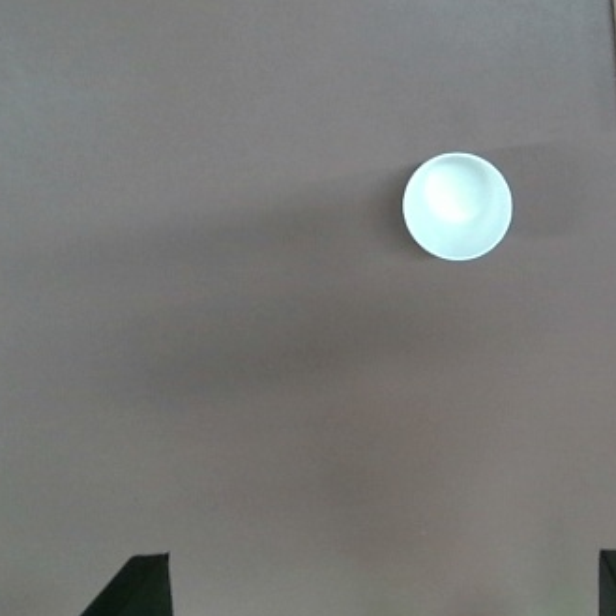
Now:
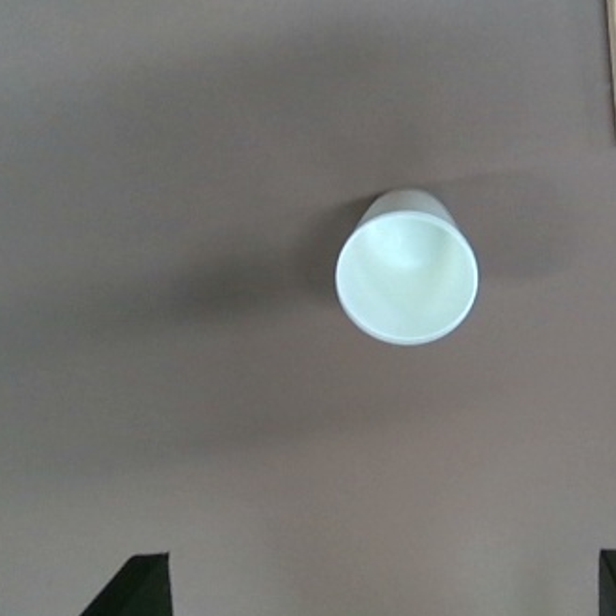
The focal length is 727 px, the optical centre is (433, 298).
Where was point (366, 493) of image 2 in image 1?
[411, 423]
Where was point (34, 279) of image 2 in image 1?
[161, 220]
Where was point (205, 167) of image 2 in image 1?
[303, 132]
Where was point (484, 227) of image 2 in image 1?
[517, 188]
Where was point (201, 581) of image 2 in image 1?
[264, 503]
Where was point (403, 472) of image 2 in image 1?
[444, 405]
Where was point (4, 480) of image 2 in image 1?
[112, 396]
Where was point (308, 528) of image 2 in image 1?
[360, 456]
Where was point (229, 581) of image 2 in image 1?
[288, 504]
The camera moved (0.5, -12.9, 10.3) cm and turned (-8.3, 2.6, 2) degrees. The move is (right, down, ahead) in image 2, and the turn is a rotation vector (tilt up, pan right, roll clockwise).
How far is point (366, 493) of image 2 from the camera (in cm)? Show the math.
Same point in image 1: (411, 423)
Lens distortion: small
Without the rotation = (411, 423) rotated by (8.3, -2.6, -2) degrees = (381, 318)
Parallax in y = 318 − 493 = -175 px
Pixels from centre = 318 − 298 = 20 px
Depth = (focal length × move down − pixels from centre × move ahead) ÷ parallax = (727 × (-12.9) − 20 × 10.3) ÷ (-175) = (-9378.3 − 206) ÷ (-175) = -9584.3 ÷ (-175) = 54.8 cm
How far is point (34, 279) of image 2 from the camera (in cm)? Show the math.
Same point in image 1: (161, 220)
Lens distortion: small
Without the rotation = (161, 220) rotated by (8.3, -2.6, -2) degrees = (110, 119)
Parallax in y = 119 − 279 = -160 px
Pixels from centre = 119 − 298 = -179 px
Depth = (focal length × move down − pixels from centre × move ahead) ÷ parallax = (727 × (-12.9) − (-179) × 10.3) ÷ (-160) = (-9378.3 − (-1843.7)) ÷ (-160) = -7534.6 ÷ (-160) = 47.1 cm
